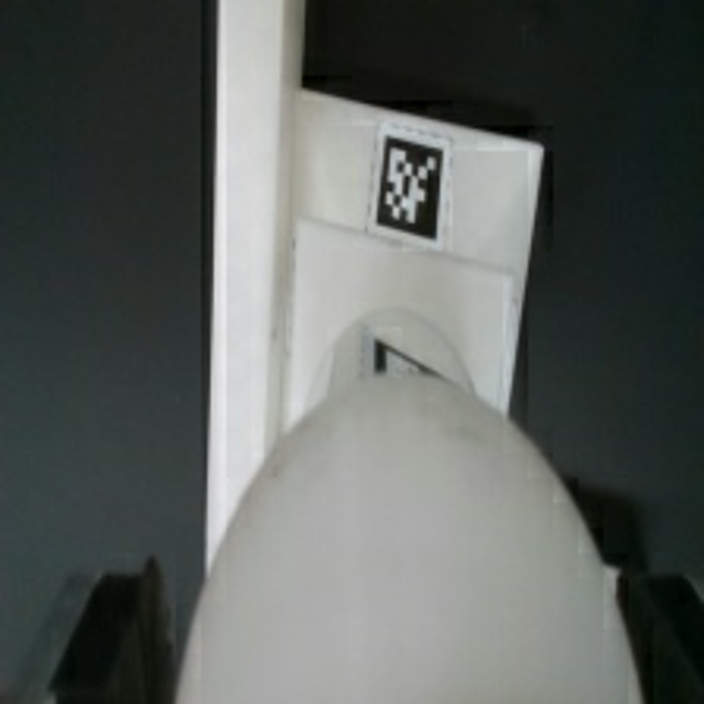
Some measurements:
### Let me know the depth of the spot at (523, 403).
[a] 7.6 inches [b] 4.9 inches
a

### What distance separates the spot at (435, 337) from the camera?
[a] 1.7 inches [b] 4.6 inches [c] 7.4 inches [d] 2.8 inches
b

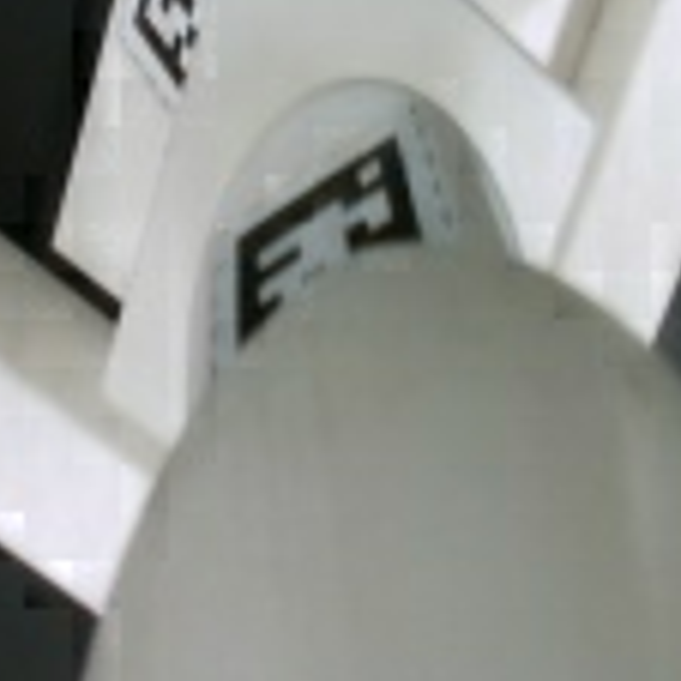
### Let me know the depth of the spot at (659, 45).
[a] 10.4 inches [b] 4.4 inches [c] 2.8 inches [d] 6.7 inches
d

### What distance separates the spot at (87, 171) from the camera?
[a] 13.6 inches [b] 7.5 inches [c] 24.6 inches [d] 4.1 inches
b

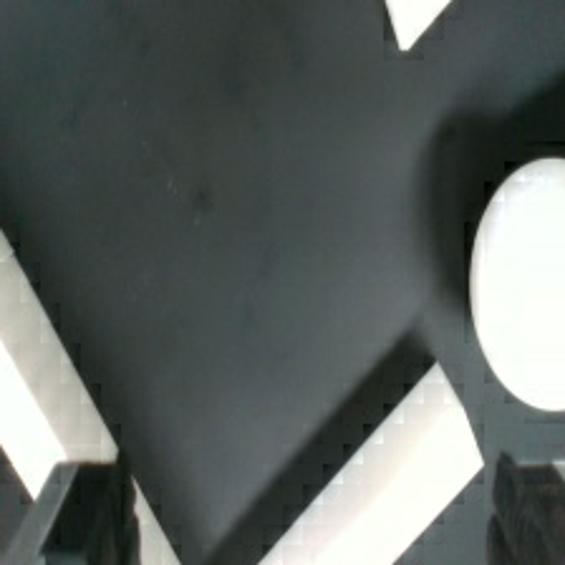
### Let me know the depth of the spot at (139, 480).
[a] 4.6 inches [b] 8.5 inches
b

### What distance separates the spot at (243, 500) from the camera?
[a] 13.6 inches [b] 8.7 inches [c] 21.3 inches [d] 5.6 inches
b

